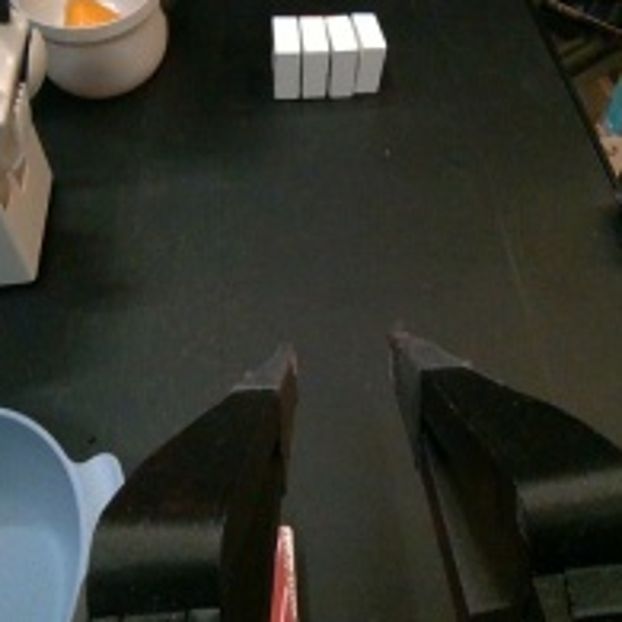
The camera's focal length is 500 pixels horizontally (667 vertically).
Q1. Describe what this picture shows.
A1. A dark two-fingered gripper reaches over a black tabletop with a row of white blocks at the far side, a light blue bowl at the left, and a white pot holding something orange in the top left corner.

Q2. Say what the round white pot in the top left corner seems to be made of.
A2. Glazed ceramic, it seems.

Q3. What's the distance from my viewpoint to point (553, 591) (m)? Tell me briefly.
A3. 0.063 metres, roughly.

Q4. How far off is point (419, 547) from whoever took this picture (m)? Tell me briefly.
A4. It's about 0.290 metres away.

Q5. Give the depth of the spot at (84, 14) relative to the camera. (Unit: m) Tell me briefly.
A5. Estimated at 0.406 metres.

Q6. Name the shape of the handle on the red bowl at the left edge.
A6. The bowl is light blue, with a small rounded tab.

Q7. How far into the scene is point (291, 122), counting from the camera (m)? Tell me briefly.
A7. Around 0.425 metres.

